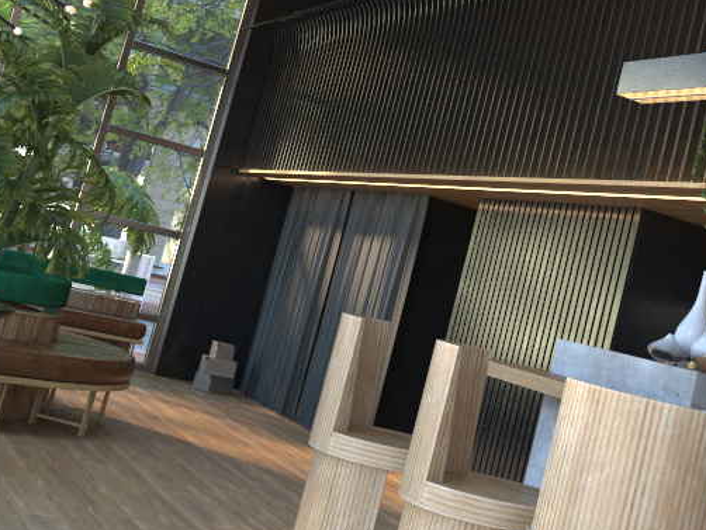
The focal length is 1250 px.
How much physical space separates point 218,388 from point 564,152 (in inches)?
226

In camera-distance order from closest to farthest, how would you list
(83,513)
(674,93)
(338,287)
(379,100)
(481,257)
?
1. (674,93)
2. (83,513)
3. (481,257)
4. (379,100)
5. (338,287)

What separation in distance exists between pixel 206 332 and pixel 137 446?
14.8 ft

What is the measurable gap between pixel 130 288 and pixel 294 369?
1.98m

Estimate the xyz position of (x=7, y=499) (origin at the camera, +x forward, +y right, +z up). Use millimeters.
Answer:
(5848, -1431, -990)

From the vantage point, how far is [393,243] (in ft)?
32.5

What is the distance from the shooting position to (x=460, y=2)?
8738 mm

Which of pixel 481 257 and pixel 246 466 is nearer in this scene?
pixel 246 466

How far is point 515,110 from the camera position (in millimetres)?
7603

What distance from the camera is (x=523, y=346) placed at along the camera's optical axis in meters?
7.84

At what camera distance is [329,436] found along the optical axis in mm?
4500

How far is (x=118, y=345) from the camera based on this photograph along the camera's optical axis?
12264 mm

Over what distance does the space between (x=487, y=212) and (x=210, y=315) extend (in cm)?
445

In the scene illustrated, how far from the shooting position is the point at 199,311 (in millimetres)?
12444

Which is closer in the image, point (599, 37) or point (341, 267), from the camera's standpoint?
point (599, 37)

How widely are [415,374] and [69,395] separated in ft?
8.11

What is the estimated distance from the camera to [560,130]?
7.04 m

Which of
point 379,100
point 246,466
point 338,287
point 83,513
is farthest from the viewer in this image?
point 338,287

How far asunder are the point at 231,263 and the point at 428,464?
349 inches

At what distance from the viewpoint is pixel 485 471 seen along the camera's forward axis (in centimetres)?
791

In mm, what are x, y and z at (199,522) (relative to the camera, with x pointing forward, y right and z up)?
(6151, -682, -1182)

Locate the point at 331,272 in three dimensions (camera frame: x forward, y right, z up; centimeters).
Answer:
(1102, -17, -6)

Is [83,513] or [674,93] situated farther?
[83,513]
